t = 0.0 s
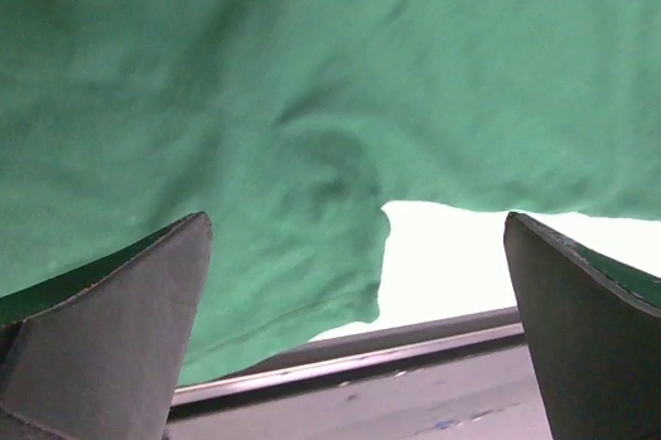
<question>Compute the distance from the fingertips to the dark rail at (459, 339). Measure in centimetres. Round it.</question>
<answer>22 centimetres away.</answer>
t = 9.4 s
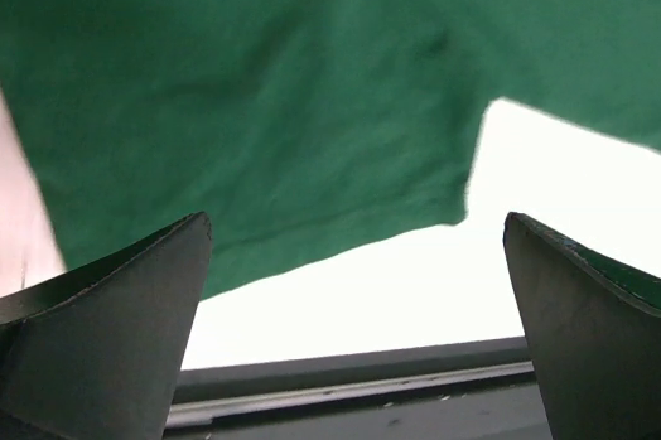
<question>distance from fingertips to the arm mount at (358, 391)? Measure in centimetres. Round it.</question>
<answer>About 17 centimetres straight-line.</answer>
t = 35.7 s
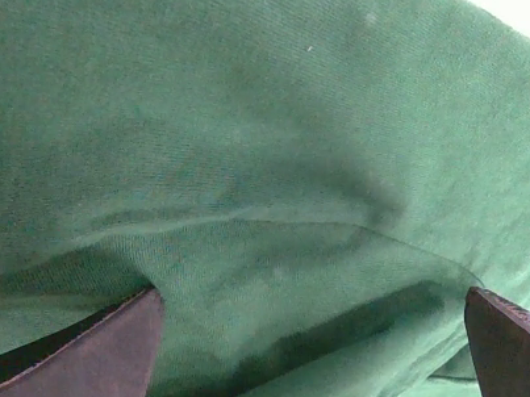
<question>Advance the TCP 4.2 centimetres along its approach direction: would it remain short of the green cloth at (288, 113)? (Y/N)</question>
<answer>N</answer>
